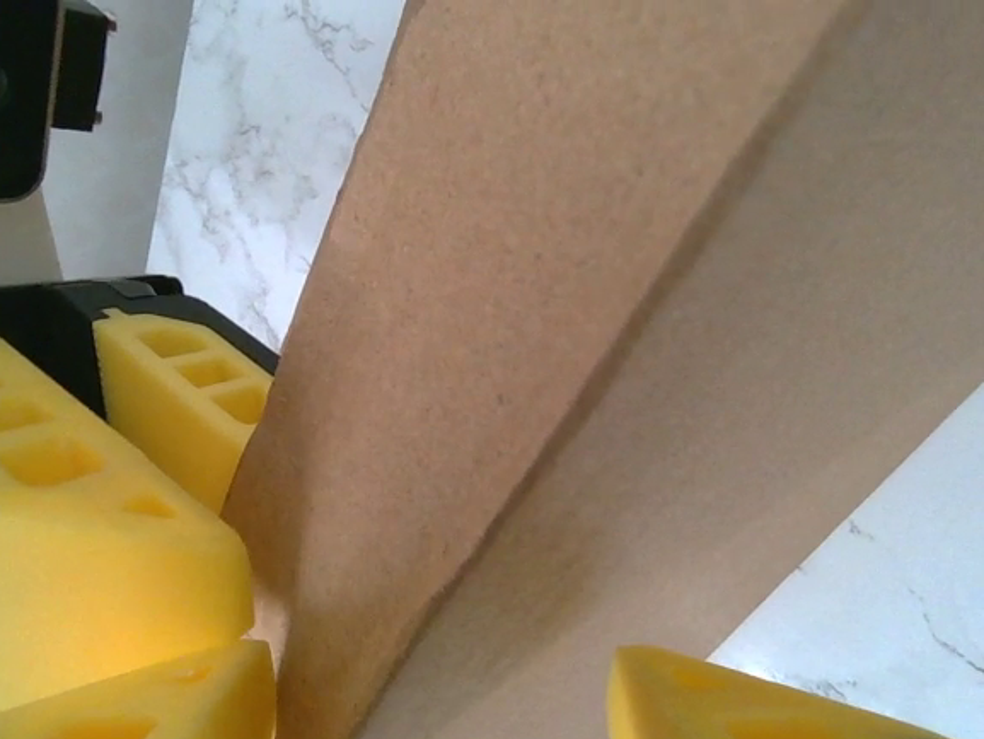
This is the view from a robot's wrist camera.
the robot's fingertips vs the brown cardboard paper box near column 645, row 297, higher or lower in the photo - Lower
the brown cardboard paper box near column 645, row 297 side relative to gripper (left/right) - Right
